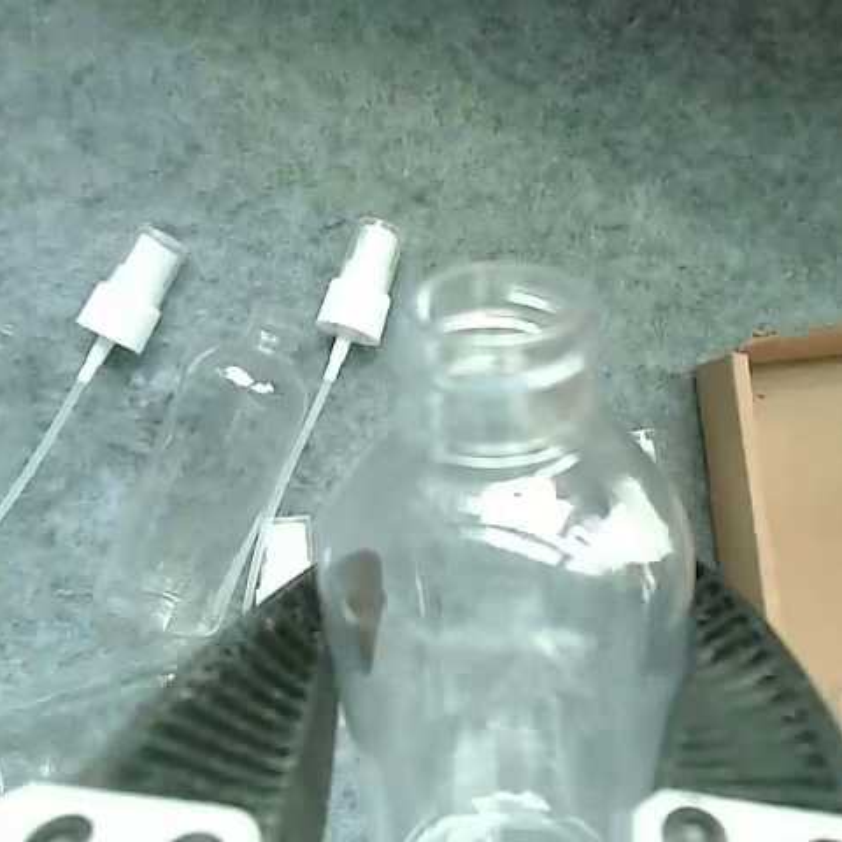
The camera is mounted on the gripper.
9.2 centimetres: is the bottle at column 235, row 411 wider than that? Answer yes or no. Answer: No
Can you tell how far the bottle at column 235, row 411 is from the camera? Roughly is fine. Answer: 28 centimetres
